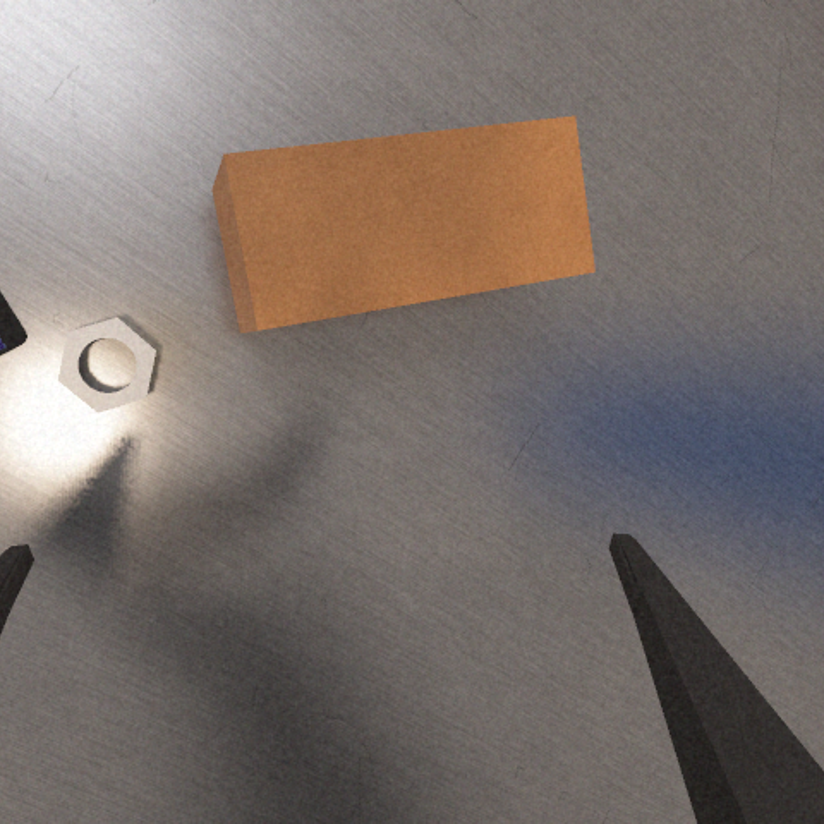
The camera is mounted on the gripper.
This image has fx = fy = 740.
The forward distance from the fingertips along the gripper's axis to the nut at [76, 369] is 9.1 cm.
The approach-axis offset between the TCP and the point at [627, 682] is 8.1 cm.
Looking down the gripper's axis, the fingertips are behind the block at [400, 220] by 10.7 cm.
The depth of the point at [678, 71] is 28.5 cm.
The gap from the gripper tips to the point at [110, 605] is around 13.7 cm.
